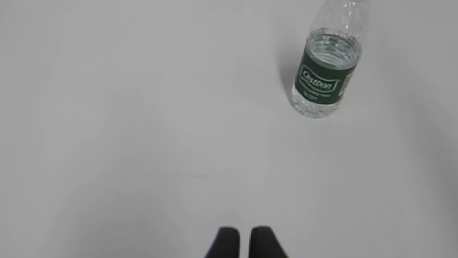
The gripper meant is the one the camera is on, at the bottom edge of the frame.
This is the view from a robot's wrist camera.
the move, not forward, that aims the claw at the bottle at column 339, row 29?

Roughly 4 inches right and 1 inch up.

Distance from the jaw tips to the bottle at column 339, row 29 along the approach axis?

12 inches or so.

